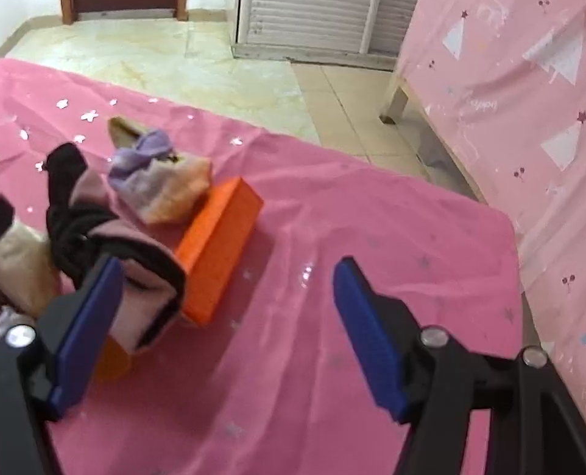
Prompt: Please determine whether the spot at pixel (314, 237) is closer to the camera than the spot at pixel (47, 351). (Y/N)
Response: N

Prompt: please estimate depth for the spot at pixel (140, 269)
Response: 146 mm

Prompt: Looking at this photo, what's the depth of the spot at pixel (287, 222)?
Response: 250 mm

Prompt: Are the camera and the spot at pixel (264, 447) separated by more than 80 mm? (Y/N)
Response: Y

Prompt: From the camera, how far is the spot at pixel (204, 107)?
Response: 1553 mm

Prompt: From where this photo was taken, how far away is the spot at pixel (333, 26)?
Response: 1837 mm

